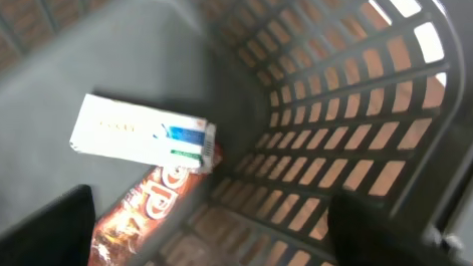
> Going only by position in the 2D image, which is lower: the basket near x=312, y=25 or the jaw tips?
The jaw tips are lower in the 2D image.
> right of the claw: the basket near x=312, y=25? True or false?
True.
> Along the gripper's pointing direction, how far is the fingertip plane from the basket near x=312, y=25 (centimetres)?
Along the tool axis, the basket near x=312, y=25 sits beyond the tool tip by 21.7 centimetres.
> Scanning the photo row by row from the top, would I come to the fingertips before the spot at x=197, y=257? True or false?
True.
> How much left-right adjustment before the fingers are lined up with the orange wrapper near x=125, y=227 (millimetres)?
To line the gripper up with the orange wrapper near x=125, y=227, it needs to move 80 millimetres to the left.
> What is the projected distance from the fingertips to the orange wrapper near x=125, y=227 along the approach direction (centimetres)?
Along the tool axis, the orange wrapper near x=125, y=227 sits beyond the tool tip by 14.8 centimetres.
